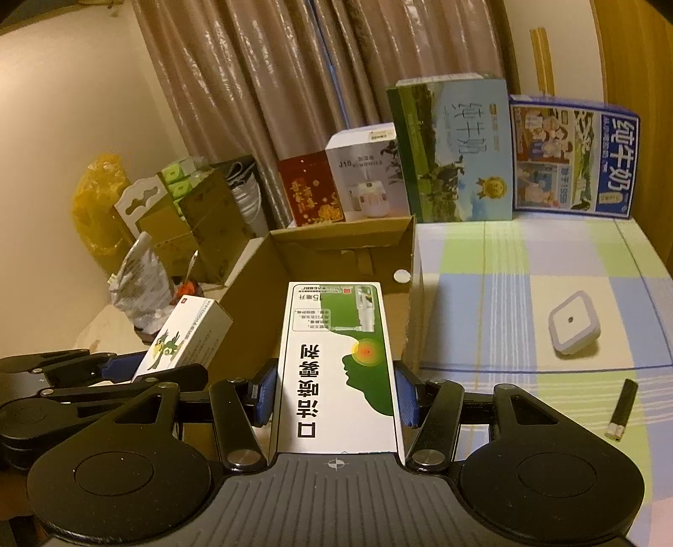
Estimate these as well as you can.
[request] distance from camera to pixel (x=370, y=75)?
a) 282 mm
b) 572 mm
c) 139 mm
d) 1160 mm
[reply] d
[request] distance from camera to pixel (x=222, y=267)?
a) 5722 mm
b) 12254 mm
c) 1248 mm
d) 2672 mm
[reply] c
[request] distance from camera to pixel (x=372, y=46)?
a) 2273 mm
b) 1543 mm
c) 1048 mm
d) 711 mm
[reply] c
[request] distance from camera to pixel (x=468, y=60)?
a) 998 mm
b) 1813 mm
[reply] a
[request] distance from camera to pixel (x=405, y=31)?
a) 456 mm
b) 960 mm
[reply] b
[request] distance from camera to pixel (x=351, y=159)?
a) 536 mm
b) 332 mm
[reply] a
[request] Kindly provide the distance between pixel (x=405, y=31) and pixel (x=222, y=267).
a) 2410 mm
b) 683 mm
c) 364 mm
d) 1283 mm
[reply] d
[request] Length of the straight line joining pixel (x=370, y=75) and pixel (x=324, y=177)?
a) 580 mm
b) 948 mm
[reply] b
